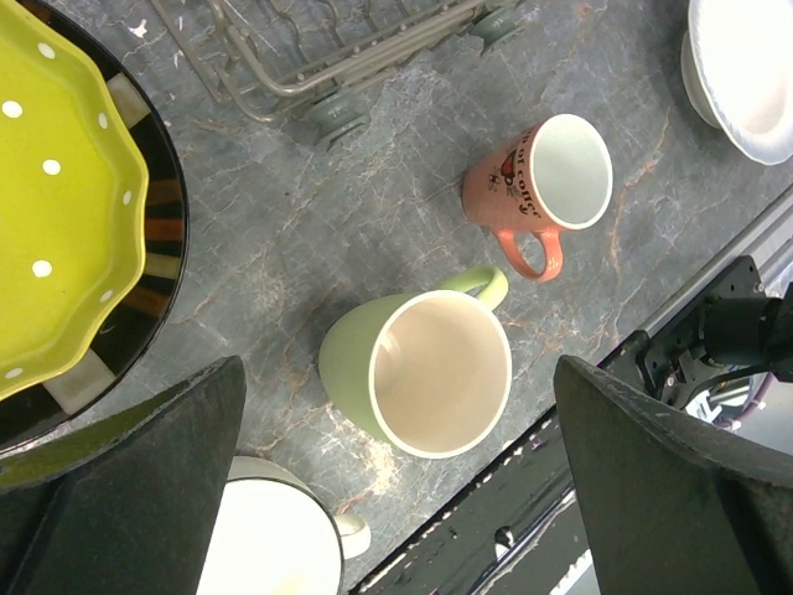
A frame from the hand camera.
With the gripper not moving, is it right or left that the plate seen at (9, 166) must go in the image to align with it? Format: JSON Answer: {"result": "right"}
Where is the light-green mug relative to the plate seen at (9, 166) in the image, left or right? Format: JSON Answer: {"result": "right"}
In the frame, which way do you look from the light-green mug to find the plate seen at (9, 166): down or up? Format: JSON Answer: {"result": "up"}
